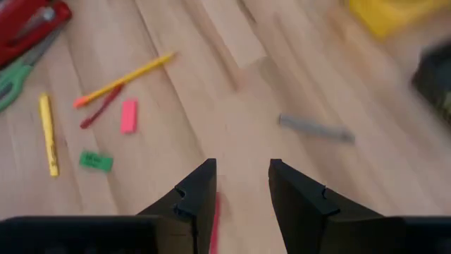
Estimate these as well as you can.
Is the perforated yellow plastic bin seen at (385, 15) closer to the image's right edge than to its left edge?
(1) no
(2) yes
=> (2) yes
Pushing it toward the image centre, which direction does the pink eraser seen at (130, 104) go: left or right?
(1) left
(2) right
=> (2) right
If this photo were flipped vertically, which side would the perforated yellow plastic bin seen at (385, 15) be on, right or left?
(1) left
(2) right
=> (2) right
